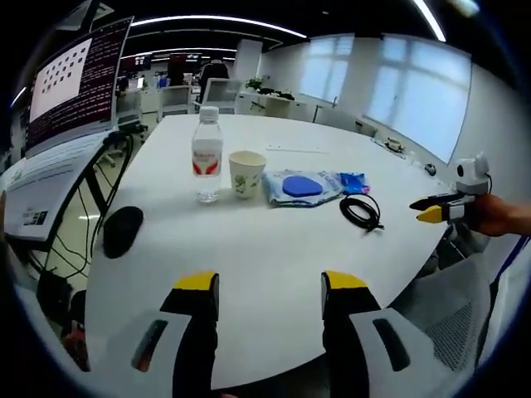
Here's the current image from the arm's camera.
[request] How wide must the gripper open to fit around the paper cup? Report lengths in m. No need to be exact. Just the number.
[reply] 0.06
[request] Tell me the distance between the camera and the bottle. Report lengths in m. No need to be exact. Just the number.
[reply] 0.26
[request] The paper cup — real length? Report lengths in m. No need to be exact. Just the number.
[reply] 0.10
[request] Give the depth of the black mouse relative to the camera. Report lengths in m. No need to be exact. Just the number.
[reply] 0.20
